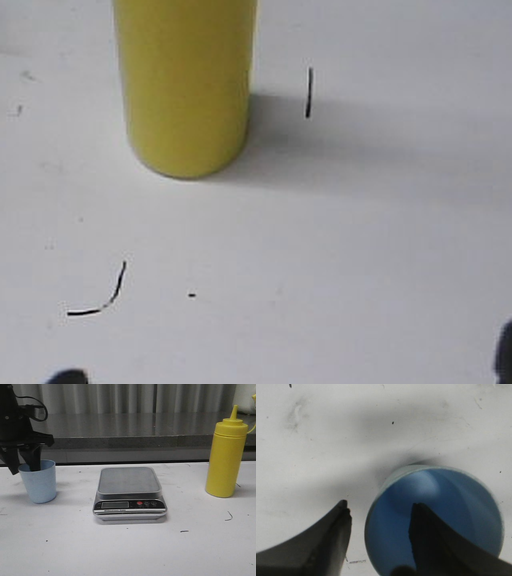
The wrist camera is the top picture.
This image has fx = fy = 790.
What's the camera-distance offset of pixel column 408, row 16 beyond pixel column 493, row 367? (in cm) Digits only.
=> 12.9
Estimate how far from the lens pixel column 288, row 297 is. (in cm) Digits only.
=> 37.3
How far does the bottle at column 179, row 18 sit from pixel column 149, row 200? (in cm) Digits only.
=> 11.5
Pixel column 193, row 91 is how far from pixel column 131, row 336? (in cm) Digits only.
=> 11.3
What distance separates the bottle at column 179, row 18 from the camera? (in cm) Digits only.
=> 31.2
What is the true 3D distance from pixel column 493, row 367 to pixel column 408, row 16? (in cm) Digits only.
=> 22.9
